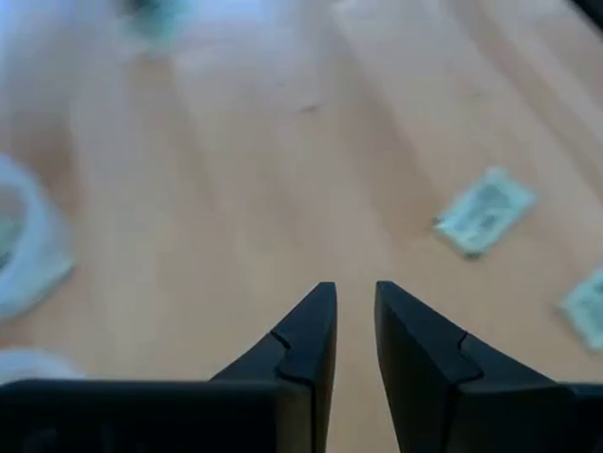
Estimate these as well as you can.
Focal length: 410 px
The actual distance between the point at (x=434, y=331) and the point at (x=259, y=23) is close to 0.343 metres.
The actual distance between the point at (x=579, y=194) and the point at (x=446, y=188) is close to 0.085 metres.
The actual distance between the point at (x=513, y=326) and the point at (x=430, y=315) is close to 0.182 metres.
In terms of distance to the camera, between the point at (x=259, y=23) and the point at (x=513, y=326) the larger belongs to the point at (x=259, y=23).
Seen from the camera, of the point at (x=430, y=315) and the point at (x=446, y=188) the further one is the point at (x=446, y=188).
